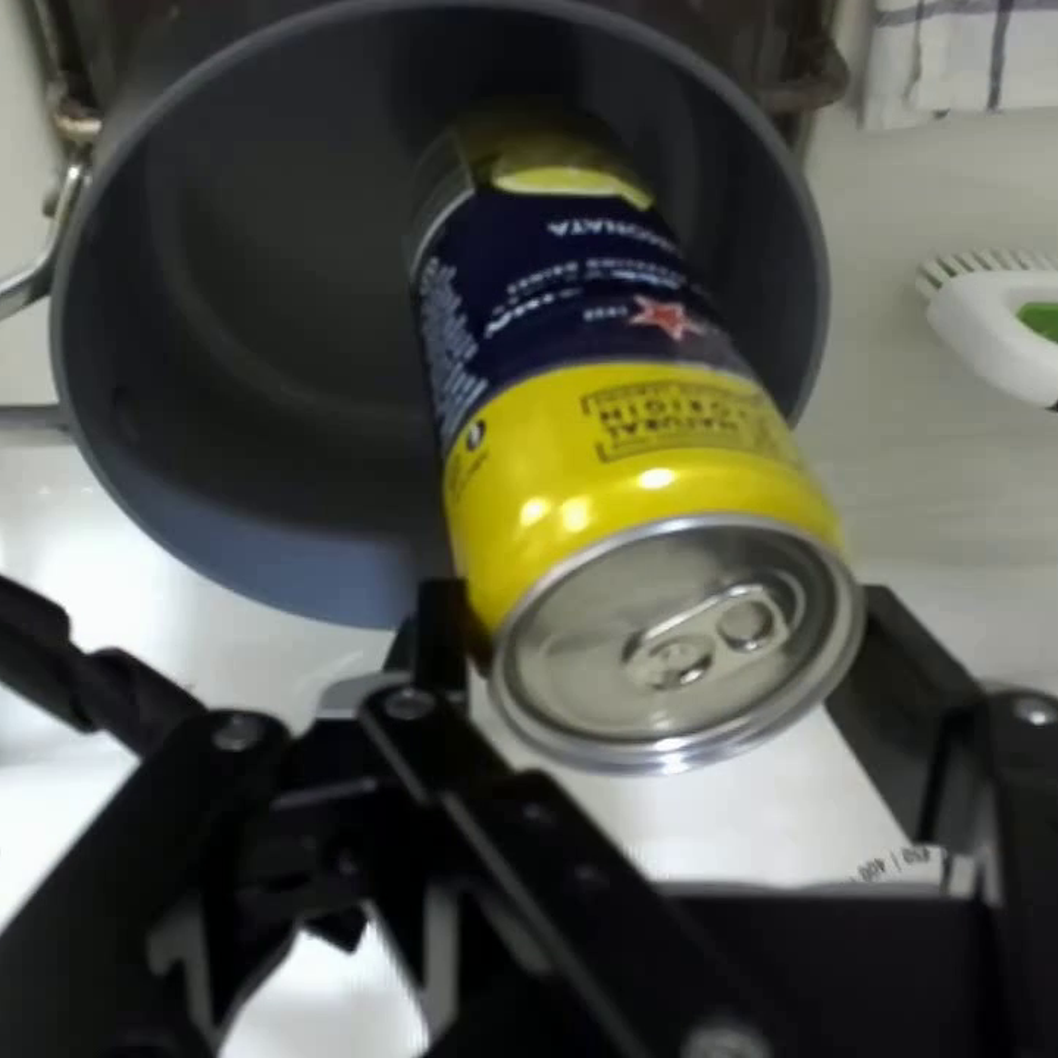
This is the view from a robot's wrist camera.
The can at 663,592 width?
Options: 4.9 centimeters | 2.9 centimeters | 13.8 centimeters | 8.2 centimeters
4.9 centimeters
